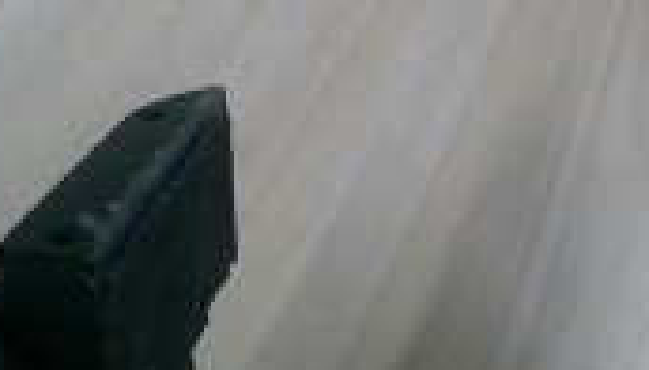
Comparing pixel (213,262) and pixel (586,171), the more distant object is pixel (586,171).
Measured from the camera, pixel (258,24) is 15.6 centimeters away.
Seen from the camera, pixel (386,134) lies at a depth of 15.0 centimeters.
The range from the camera to pixel (311,141) is 14.9 centimeters.
